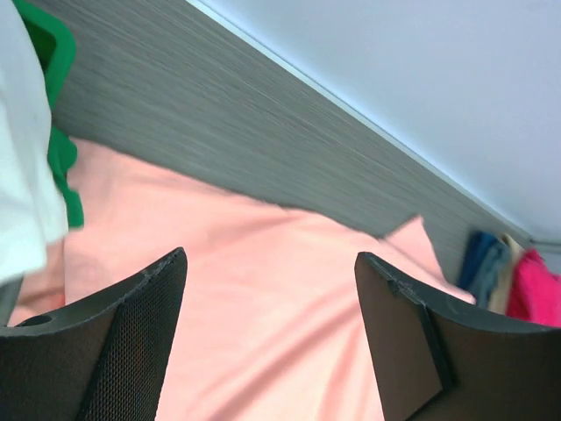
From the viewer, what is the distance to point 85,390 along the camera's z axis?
0.221 ft

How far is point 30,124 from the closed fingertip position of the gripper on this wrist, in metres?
0.17

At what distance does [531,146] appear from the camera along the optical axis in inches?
17.65

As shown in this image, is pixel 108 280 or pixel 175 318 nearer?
pixel 175 318

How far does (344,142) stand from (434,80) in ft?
0.45

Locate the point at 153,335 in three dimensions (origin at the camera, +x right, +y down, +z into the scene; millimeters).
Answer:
(-39, 38, 105)

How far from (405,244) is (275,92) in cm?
31.9

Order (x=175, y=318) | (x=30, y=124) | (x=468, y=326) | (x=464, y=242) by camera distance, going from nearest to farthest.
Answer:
(x=468, y=326) < (x=175, y=318) < (x=30, y=124) < (x=464, y=242)

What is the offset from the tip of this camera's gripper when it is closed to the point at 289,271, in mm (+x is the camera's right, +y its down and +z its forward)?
(14, 57, 288)

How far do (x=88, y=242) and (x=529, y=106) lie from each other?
47.6 centimetres

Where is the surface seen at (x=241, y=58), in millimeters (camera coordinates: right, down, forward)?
(-45, -174, 388)

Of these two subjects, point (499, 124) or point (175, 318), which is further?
point (499, 124)

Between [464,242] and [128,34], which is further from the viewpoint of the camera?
[464,242]

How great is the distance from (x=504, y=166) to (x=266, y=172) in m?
0.38

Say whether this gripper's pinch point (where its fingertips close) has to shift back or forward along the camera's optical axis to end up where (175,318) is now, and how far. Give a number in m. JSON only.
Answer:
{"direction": "back", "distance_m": 0.019}

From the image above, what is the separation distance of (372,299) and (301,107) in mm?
354

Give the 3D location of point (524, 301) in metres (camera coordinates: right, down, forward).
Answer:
(0.394, 0.144, 0.551)

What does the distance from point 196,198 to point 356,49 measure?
0.23 meters

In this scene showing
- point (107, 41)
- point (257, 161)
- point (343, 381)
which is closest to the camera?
point (107, 41)

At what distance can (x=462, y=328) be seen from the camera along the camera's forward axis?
2.55 inches

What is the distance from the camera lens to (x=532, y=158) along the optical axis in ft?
1.57

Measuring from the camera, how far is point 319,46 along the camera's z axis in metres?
0.38

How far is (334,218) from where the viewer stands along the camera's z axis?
0.47 meters

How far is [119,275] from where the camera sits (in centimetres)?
33.2

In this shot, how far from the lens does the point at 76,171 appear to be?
30.7 cm

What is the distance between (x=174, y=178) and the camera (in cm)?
35.5

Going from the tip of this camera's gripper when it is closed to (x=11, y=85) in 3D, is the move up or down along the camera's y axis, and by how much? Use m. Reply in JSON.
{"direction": "up", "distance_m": 0.089}
